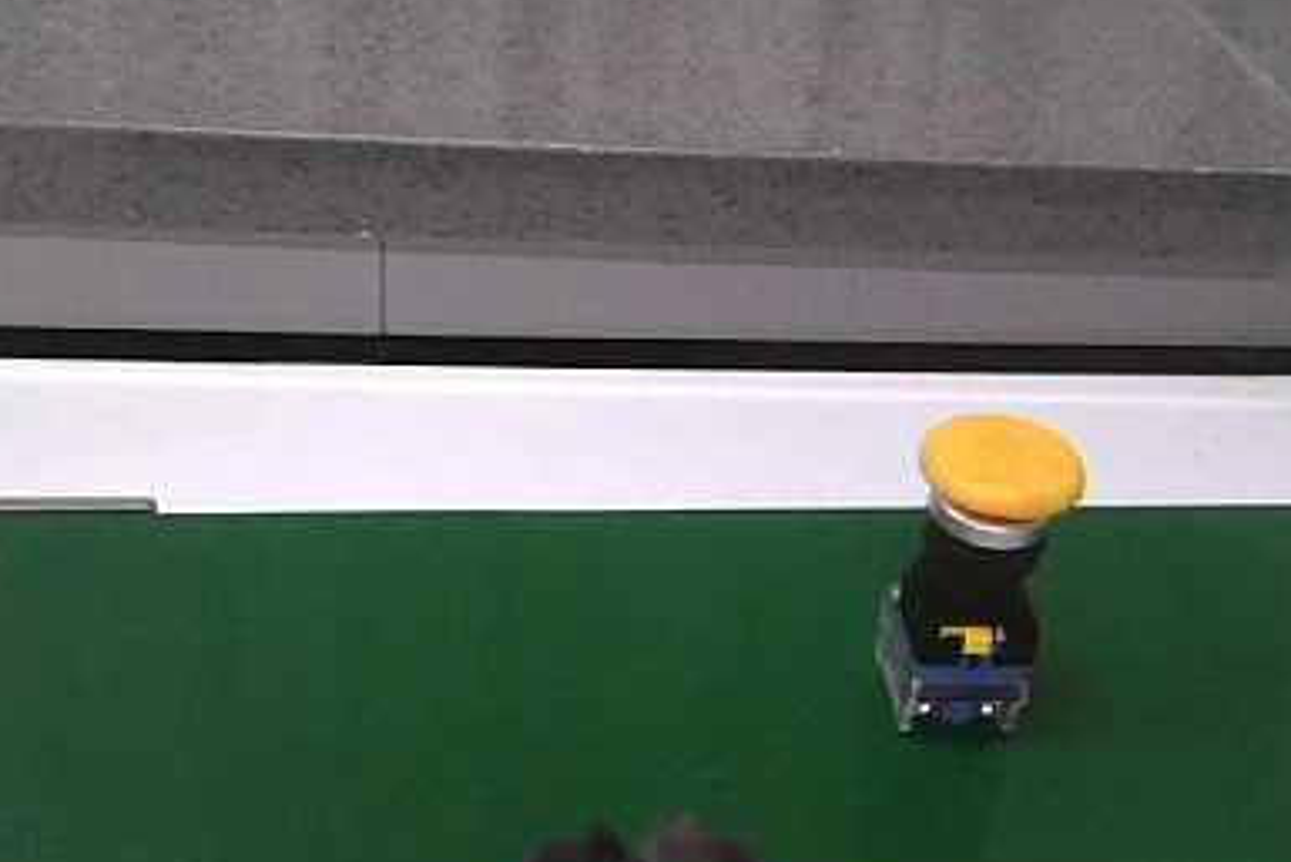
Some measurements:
Before I pick it up, is the yellow button located at (1000, 467) wider than 8 cm? Write 1 for yes and 0 for no.
0

Camera-to-yellow button located at (1000, 467) range?
That's 37.1 cm.

